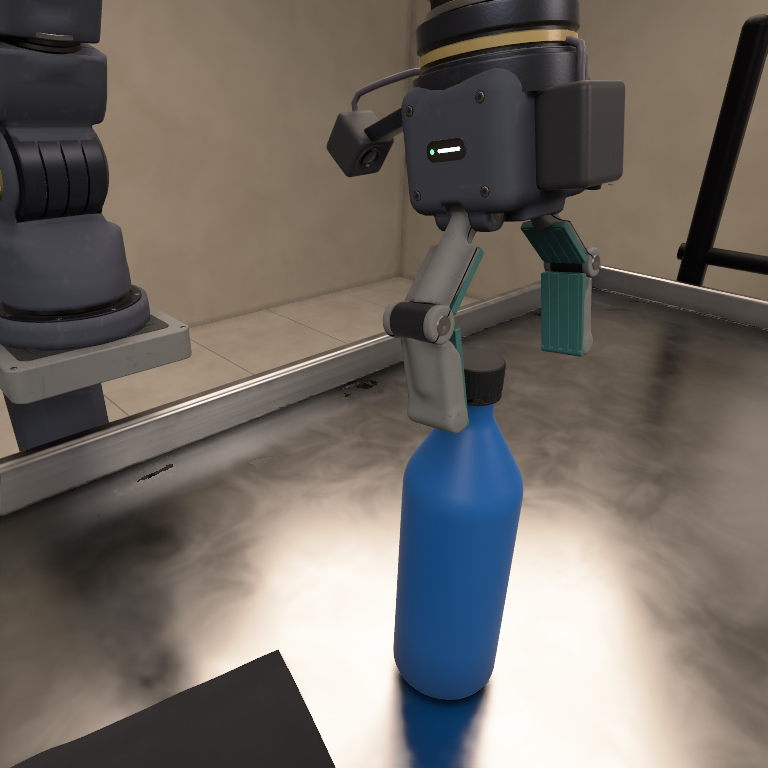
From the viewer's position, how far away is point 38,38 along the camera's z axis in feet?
1.314

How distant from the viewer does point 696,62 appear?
266.2cm

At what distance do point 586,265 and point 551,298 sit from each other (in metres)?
0.025

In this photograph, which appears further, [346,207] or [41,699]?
[346,207]

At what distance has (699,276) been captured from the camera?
1.078 metres

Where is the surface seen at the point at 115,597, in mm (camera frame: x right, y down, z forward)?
(-199, 158, 429)

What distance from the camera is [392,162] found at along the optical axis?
3955mm

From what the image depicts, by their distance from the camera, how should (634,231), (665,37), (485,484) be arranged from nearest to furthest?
(485,484), (665,37), (634,231)

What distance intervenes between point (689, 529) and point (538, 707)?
24.9 centimetres

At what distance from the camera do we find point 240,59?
297.0 centimetres

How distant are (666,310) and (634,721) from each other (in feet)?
2.951

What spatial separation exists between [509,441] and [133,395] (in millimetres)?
2245

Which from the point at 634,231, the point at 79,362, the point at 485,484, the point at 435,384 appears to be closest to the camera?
the point at 435,384

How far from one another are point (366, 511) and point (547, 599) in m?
0.172

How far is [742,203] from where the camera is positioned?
2695mm

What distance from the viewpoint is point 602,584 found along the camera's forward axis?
18.00 inches

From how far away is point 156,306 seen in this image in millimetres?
3089

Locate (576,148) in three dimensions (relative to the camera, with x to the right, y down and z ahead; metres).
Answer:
(0.069, -0.084, 0.207)

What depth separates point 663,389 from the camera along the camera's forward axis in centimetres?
78.2

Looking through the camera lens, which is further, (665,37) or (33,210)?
(665,37)

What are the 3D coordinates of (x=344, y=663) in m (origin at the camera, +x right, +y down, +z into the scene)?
(-0.026, 0.186, 0.385)

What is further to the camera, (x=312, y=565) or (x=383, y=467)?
(x=383, y=467)

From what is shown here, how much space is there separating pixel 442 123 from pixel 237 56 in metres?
3.246
